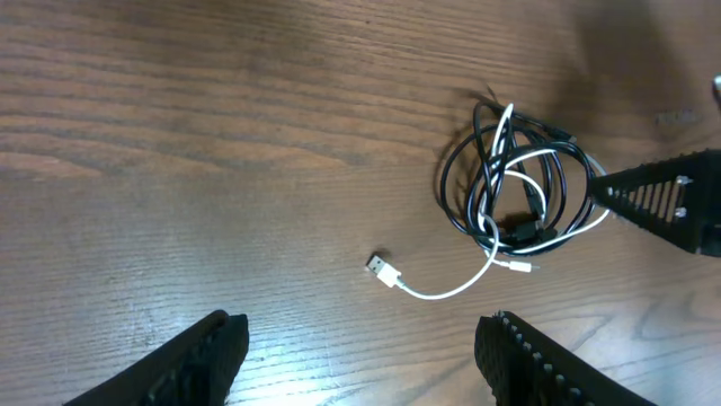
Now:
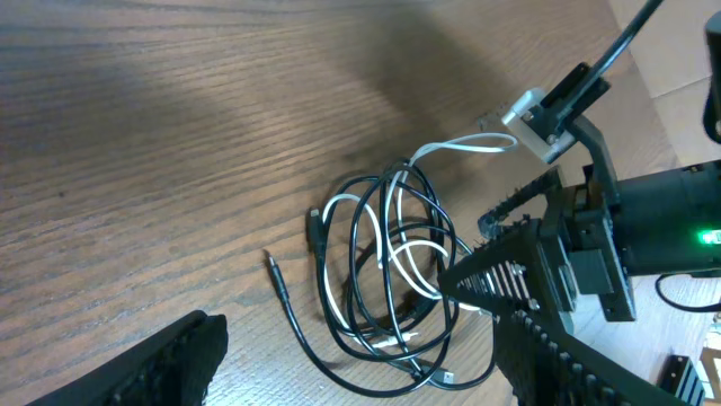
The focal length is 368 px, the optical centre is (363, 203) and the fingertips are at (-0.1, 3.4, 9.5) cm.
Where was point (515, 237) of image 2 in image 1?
[693, 158]
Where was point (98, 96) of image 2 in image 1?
out of view
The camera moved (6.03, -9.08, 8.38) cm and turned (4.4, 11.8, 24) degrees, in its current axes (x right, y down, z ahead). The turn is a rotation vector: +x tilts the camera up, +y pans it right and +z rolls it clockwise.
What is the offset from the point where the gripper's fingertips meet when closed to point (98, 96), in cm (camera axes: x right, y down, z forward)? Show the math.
Same point in image 1: out of view, so can't triangulate
Depth by eye ≈ 22.1 cm
Right of the camera ≈ -16.1 cm
Down from the camera ≈ -6.5 cm
Offset = (right, down, depth) - fingertips = (-16.1, -6.5, 22.1) - (-0.1, 3.4, 9.5) = (-16.0, -9.9, 12.6) cm
If I closed now, would that point be between the fingertips? no
